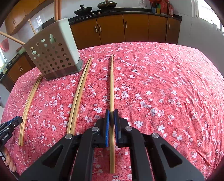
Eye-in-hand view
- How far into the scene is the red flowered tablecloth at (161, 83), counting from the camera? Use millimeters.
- 157 mm
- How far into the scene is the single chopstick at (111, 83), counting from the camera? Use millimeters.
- 168 mm
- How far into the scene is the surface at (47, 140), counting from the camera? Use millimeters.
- 107 mm
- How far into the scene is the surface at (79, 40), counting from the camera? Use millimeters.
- 1103 mm
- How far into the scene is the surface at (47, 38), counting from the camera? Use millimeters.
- 121 mm
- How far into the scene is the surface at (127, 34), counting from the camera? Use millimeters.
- 1133 mm
